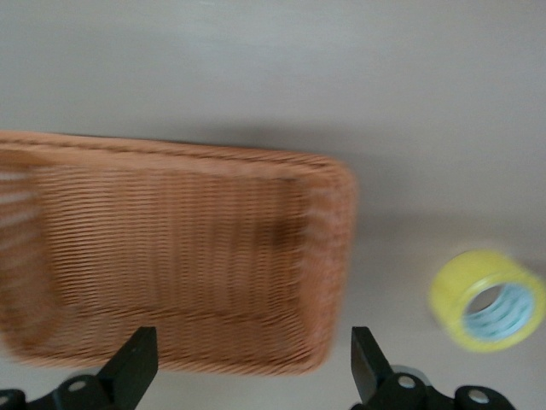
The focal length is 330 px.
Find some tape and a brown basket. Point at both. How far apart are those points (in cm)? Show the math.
Tape: at (490, 329), depth ≈ 39.1 cm
Brown basket: at (211, 245), depth ≈ 36.5 cm
Offset in the image plane ≈ 34.3 cm
Depth offset = 39.1 - 36.5 = 2.6 cm
Distance = sqrt(offset in the image plane^2 + depth offset^2) = sqrt(34.3^2 + 2.6^2) = 34.4 cm
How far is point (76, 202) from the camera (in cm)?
34.1
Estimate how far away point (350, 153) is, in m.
0.335
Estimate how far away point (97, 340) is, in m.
0.364
